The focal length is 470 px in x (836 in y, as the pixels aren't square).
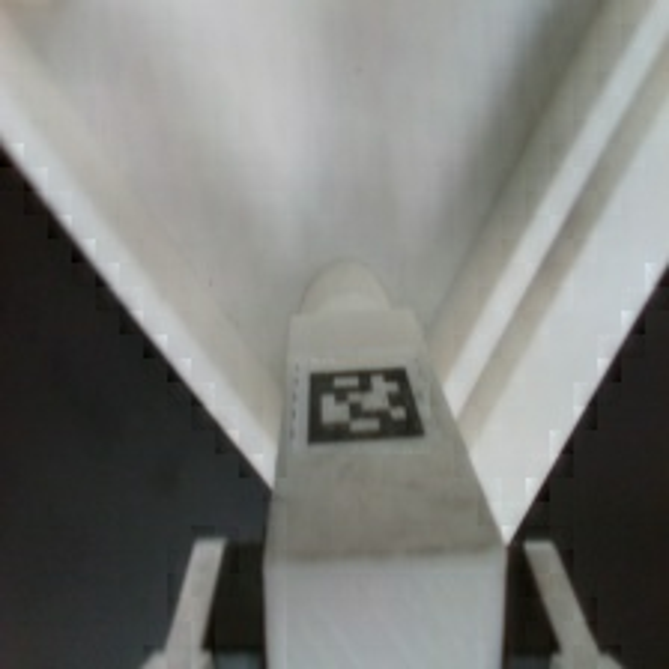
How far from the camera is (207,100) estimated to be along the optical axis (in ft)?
0.465

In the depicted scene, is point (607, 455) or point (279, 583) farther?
point (607, 455)

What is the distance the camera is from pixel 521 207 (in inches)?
5.32

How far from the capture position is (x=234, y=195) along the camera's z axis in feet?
0.480

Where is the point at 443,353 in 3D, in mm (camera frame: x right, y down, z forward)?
(31, 4, 140)

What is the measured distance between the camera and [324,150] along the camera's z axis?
14.6 cm

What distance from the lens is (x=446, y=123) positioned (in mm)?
147

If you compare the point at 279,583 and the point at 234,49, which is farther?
the point at 234,49

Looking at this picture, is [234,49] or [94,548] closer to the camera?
[234,49]

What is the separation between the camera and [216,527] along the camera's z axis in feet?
0.540

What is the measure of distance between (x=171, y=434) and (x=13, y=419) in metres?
0.051

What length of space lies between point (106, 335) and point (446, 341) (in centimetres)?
10.8

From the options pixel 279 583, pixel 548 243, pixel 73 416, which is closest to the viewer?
pixel 279 583

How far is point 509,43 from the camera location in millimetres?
144

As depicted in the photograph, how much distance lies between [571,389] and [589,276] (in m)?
0.018

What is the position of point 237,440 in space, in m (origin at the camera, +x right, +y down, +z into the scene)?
(-0.028, 0.017, 0.129)

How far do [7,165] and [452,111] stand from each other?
13.6 cm

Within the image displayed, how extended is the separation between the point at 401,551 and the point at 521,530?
4.93 inches

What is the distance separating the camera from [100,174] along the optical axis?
0.133 metres

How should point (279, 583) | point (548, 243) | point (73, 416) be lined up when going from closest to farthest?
point (279, 583) < point (548, 243) < point (73, 416)

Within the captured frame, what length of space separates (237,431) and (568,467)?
0.385ft

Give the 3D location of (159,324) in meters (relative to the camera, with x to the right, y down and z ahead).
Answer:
(-0.047, -0.001, 0.123)

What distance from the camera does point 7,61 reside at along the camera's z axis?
12.4 centimetres
